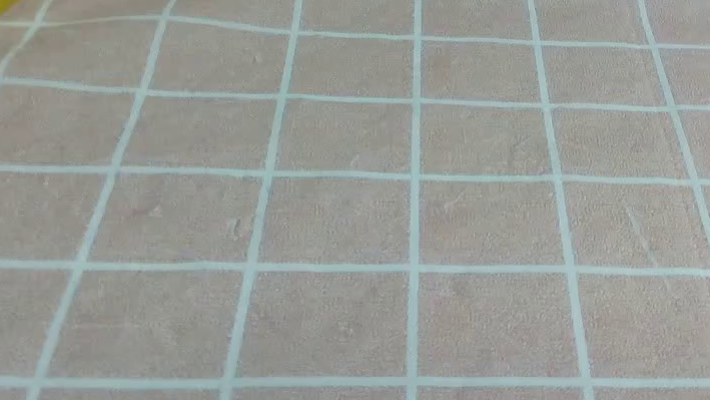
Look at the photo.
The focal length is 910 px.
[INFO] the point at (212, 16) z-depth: 14.6in
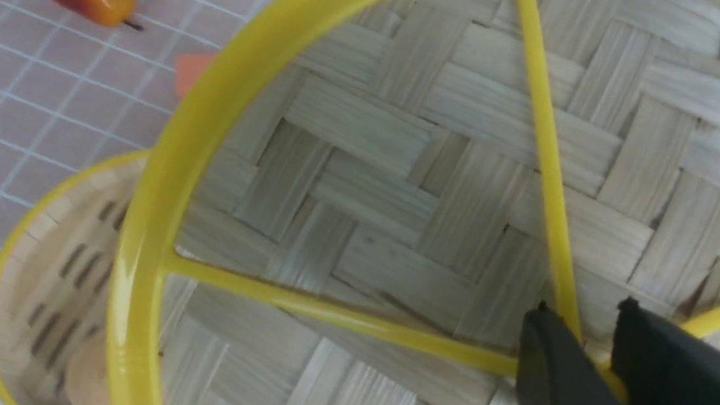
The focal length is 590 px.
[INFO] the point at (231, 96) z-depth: 6.5in
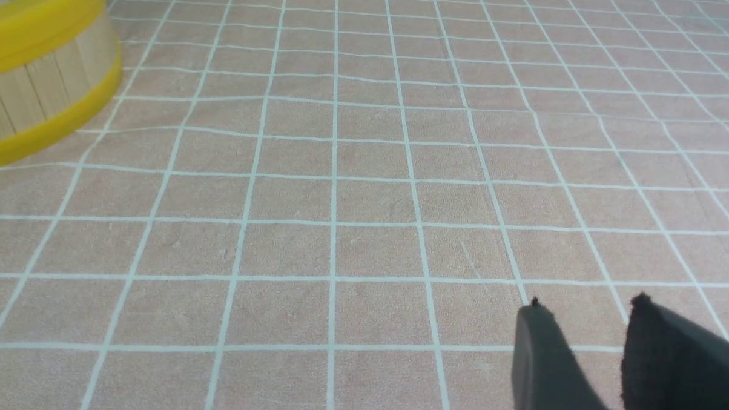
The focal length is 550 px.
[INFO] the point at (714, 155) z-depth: 14.9in
